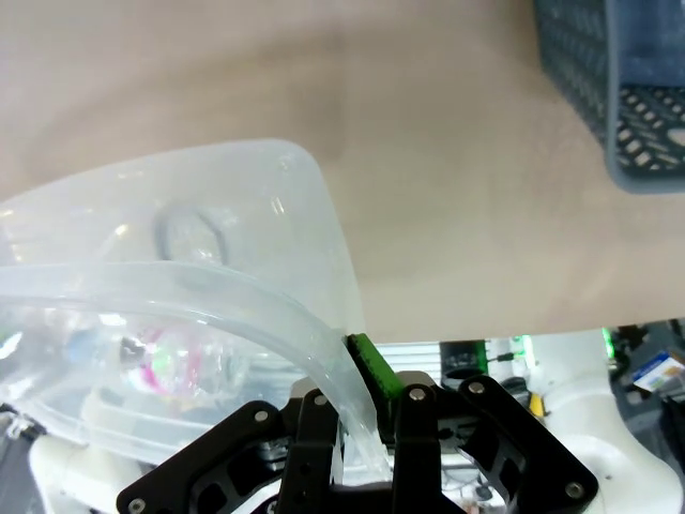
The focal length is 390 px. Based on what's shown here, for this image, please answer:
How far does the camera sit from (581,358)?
1.550ft

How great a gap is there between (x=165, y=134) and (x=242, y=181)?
3.14 inches

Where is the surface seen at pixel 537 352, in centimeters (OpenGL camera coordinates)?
(29.4, -13.2, -52.8)

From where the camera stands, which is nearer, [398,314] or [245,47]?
[245,47]

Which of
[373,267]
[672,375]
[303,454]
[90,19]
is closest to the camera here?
[303,454]

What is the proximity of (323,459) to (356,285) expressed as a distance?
0.29m

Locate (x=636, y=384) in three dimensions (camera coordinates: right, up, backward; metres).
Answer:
(1.186, -0.483, -1.204)

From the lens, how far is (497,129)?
0.838 feet

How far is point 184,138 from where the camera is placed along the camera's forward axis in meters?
0.29

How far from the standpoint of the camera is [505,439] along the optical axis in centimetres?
9.3

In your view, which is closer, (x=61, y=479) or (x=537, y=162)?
(x=537, y=162)

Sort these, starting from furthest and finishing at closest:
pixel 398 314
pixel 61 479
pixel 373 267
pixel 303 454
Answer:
pixel 61 479, pixel 398 314, pixel 373 267, pixel 303 454

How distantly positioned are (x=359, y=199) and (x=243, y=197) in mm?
93

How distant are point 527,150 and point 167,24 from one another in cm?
28.1

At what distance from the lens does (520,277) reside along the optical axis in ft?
1.15

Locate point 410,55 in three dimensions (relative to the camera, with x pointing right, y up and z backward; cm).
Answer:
(4.4, 13.8, -22.8)

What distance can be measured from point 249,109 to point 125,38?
0.12 m

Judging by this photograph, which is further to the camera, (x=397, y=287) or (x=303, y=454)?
(x=397, y=287)

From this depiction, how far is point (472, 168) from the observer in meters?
0.28

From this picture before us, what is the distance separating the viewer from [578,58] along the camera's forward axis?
14.8cm

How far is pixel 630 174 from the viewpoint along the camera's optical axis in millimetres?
142

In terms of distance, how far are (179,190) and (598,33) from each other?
306mm

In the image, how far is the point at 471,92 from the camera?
0.786ft
